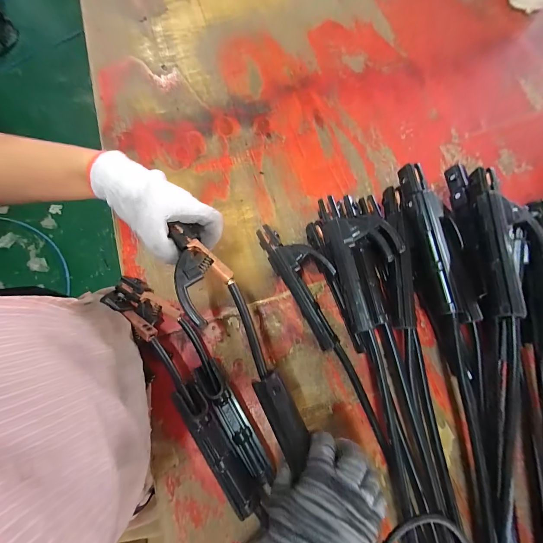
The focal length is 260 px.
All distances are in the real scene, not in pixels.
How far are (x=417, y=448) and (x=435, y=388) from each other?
0.274 feet

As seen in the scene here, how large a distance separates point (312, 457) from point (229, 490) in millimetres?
122

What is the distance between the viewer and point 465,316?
0.332 meters

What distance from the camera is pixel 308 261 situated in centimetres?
40.9

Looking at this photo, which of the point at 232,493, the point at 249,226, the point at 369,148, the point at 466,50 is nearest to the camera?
the point at 232,493

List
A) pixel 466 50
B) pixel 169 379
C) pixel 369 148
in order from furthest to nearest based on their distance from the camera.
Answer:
pixel 466 50, pixel 369 148, pixel 169 379

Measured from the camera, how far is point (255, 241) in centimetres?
41.8

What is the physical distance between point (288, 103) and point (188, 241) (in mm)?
373

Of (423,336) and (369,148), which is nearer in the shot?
(423,336)

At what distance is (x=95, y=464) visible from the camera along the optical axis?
0.624 ft

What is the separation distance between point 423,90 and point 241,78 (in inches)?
13.73

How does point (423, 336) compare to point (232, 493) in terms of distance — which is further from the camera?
point (423, 336)

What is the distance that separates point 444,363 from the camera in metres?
0.367

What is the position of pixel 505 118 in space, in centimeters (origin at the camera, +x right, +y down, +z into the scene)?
(42.9, -28.0, 48.5)

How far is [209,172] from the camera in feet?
1.478

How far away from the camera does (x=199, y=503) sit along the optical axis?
319mm

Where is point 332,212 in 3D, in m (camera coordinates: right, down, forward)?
(0.088, -0.085, 0.382)

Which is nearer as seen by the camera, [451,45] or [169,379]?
[169,379]

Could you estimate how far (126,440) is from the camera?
0.245m

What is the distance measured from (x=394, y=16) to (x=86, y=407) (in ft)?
2.807

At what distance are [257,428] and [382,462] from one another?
166mm

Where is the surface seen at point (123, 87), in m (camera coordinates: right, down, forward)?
(-0.295, -0.366, 0.527)

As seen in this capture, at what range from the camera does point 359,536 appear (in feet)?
0.700
